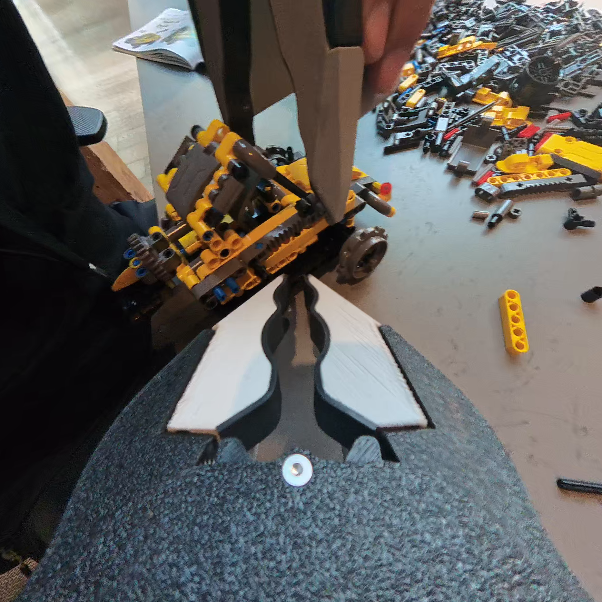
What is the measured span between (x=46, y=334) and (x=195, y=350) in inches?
7.94

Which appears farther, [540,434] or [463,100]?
[463,100]

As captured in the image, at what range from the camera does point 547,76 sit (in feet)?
0.718

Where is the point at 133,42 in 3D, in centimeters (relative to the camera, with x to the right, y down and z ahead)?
(-26.0, -40.1, 40.6)

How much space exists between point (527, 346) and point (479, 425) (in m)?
0.118

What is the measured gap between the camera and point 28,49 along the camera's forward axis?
0.176m

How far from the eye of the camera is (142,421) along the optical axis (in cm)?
6.4

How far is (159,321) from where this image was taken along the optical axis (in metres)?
0.200

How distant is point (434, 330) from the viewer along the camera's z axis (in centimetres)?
16.6

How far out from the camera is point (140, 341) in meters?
0.288

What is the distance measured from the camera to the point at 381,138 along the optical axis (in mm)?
248

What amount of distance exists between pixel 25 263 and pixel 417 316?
0.270 m

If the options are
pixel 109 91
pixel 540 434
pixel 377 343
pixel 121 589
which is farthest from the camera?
pixel 109 91

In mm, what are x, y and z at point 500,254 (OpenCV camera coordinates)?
(139, -32, 182)

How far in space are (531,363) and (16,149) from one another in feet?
1.167

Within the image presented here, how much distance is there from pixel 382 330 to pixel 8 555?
1.380 ft

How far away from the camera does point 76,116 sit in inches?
15.74

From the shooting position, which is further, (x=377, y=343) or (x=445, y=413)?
(x=377, y=343)

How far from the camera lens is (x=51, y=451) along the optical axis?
23.8cm

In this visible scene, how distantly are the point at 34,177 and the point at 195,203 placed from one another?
16.7cm

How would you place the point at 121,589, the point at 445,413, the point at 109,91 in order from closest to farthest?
1. the point at 121,589
2. the point at 445,413
3. the point at 109,91

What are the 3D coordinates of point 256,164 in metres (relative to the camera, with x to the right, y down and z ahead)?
(-0.020, -0.061, 0.117)

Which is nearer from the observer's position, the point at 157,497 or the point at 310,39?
the point at 157,497
